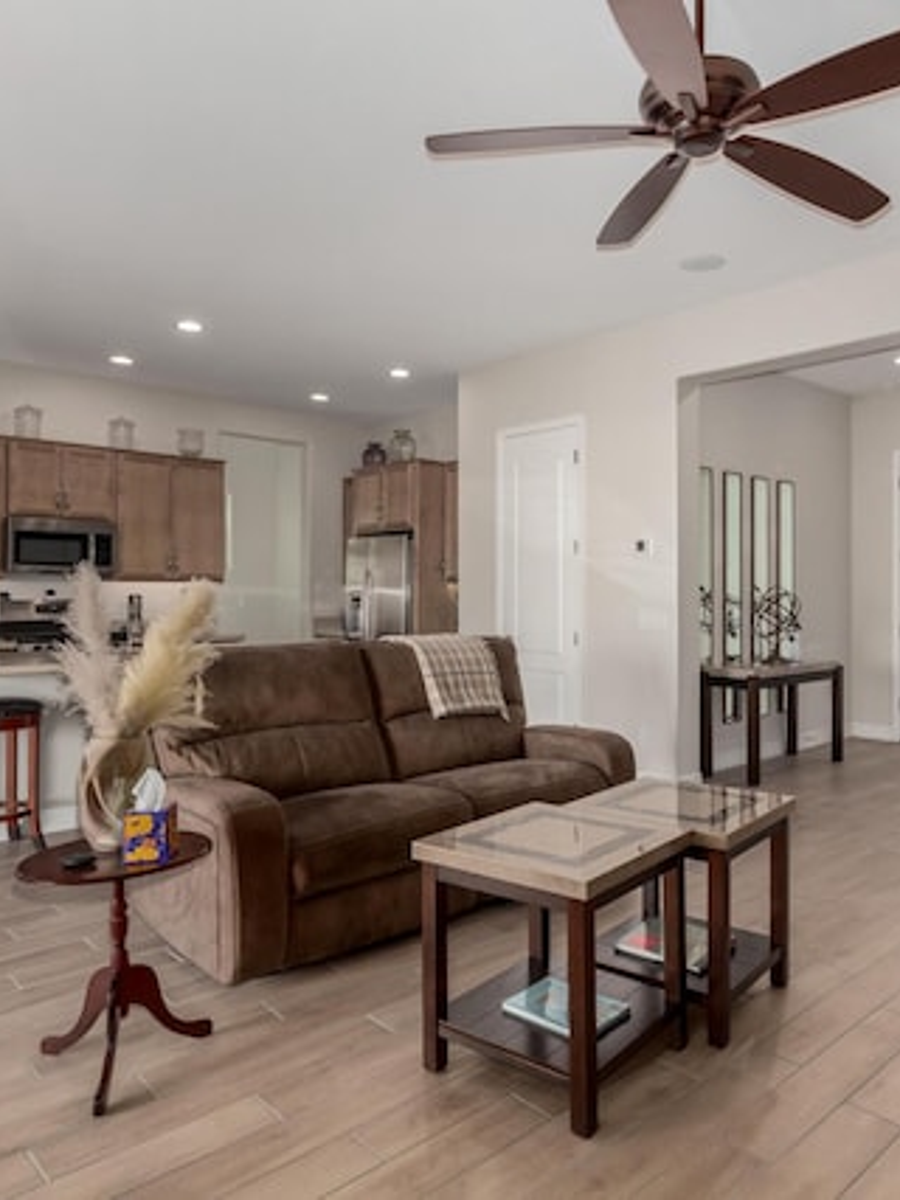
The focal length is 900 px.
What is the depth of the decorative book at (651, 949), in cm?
272.9
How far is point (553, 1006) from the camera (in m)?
2.338
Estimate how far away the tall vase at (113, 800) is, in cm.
219.3
